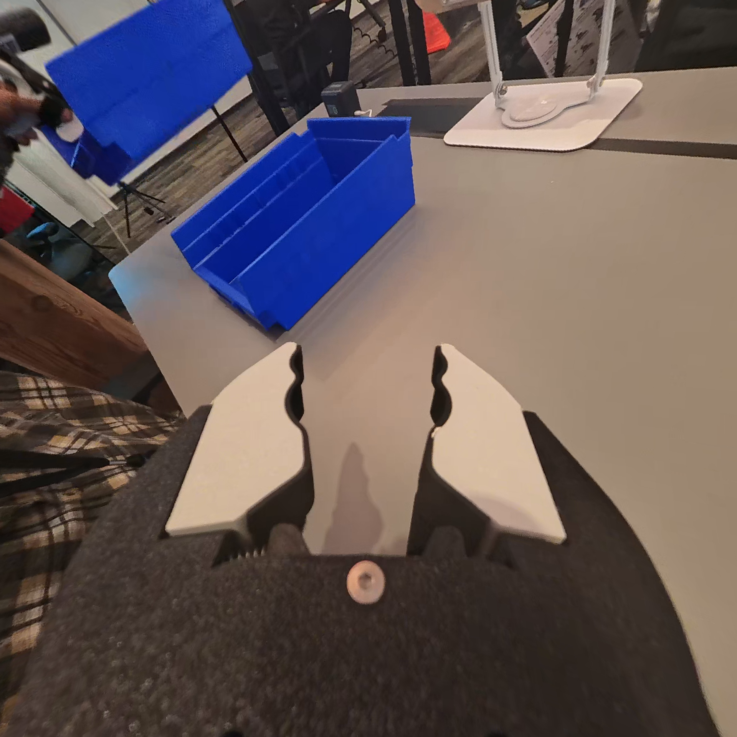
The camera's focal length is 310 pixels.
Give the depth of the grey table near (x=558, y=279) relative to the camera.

About 11.9 inches.

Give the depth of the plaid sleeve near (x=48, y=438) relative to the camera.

About 11.7 inches.

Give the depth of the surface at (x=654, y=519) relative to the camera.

About 7.5 inches.

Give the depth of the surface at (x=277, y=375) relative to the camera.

About 4.1 inches.

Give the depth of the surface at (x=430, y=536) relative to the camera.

About 8.9 inches.

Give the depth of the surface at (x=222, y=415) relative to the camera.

About 3.4 inches.

